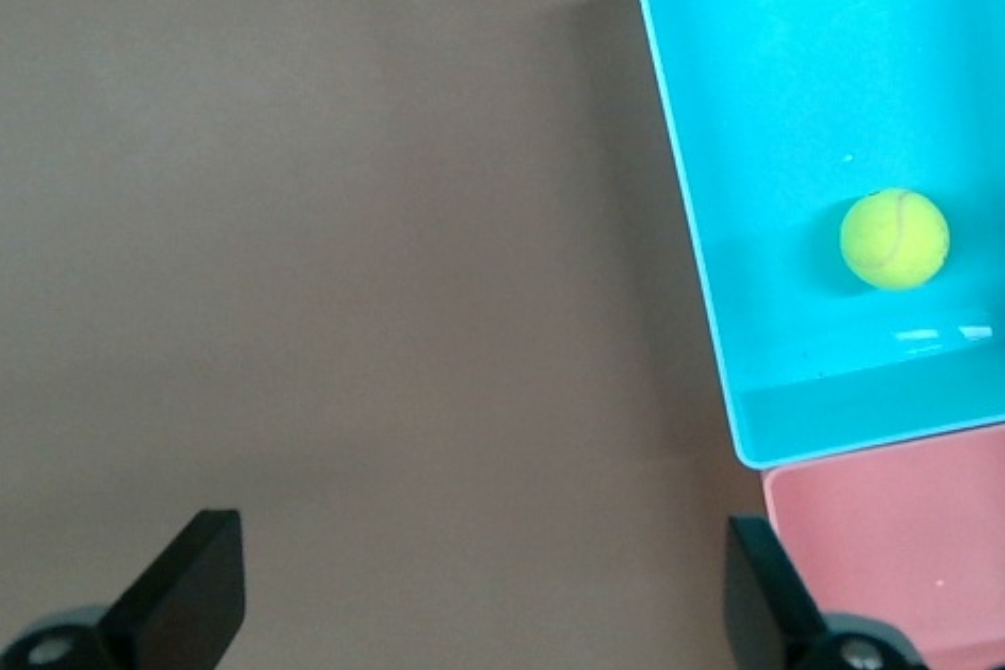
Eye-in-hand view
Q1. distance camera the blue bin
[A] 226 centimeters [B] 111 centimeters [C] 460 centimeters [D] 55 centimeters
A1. D

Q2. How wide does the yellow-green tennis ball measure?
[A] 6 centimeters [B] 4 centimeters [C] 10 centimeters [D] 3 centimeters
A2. A

